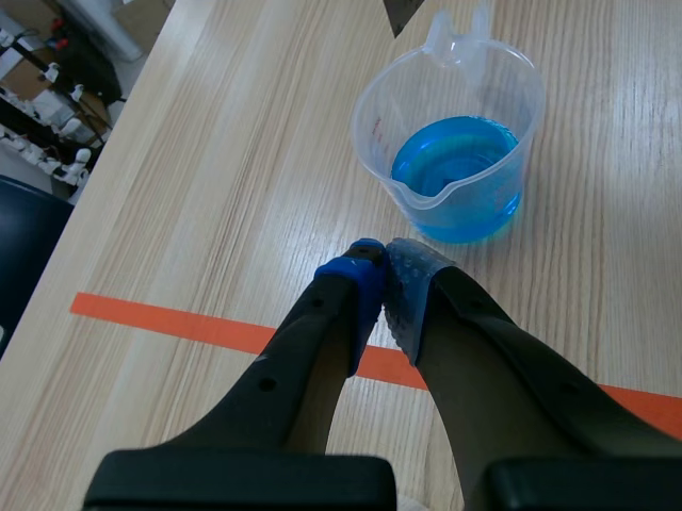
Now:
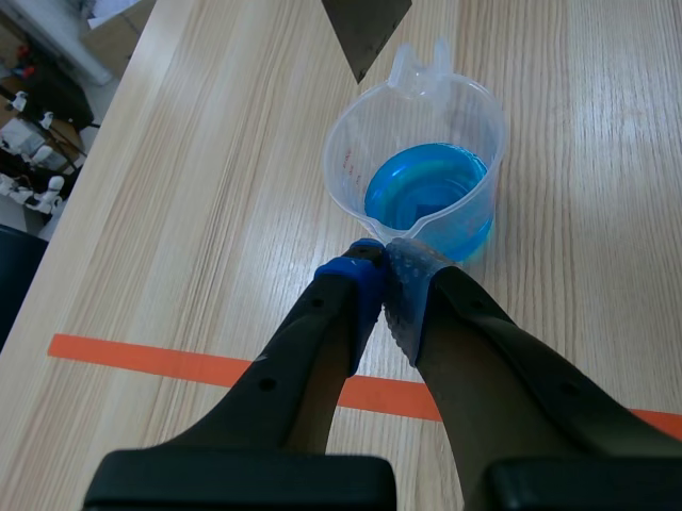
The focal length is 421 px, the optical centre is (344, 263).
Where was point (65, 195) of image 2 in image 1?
[90, 168]
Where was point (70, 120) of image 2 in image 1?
[100, 94]
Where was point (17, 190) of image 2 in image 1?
[46, 160]
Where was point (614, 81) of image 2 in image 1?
[660, 60]
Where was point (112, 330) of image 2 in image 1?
[133, 291]
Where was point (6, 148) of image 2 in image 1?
[37, 119]
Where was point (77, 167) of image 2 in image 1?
[103, 141]
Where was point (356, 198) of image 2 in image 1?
[384, 166]
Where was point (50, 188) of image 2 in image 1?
[77, 161]
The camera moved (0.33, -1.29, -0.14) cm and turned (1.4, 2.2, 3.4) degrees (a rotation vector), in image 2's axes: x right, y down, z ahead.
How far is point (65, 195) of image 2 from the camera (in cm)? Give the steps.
Match in image 1: (90, 168)
Lens distortion: small
With the camera's turn undone = (90, 168) rotated by (-1.4, -2.2, -3.4) degrees = (64, 193)
Shift in y = 193 - 195 = -2 px, too small to triangulate
Depth ≈ 161.0 cm
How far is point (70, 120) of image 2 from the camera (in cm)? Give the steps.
Match in image 1: (100, 94)
Lens distortion: small
With the camera's turn undone = (100, 94) rotated by (-1.4, -2.2, -3.4) degrees = (71, 117)
Shift in y = 117 - 120 = -3 px, too small to triangulate
Depth ≈ 181.8 cm
